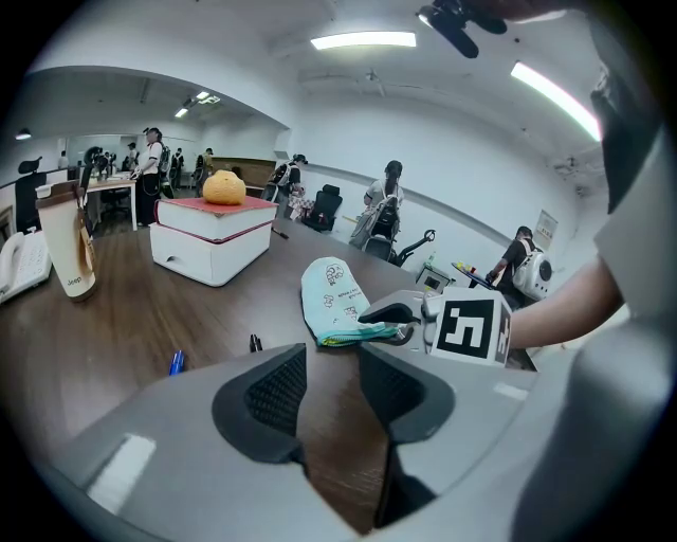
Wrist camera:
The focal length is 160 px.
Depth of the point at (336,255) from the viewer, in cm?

62cm

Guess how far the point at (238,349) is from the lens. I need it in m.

0.18m

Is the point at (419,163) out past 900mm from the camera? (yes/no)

yes

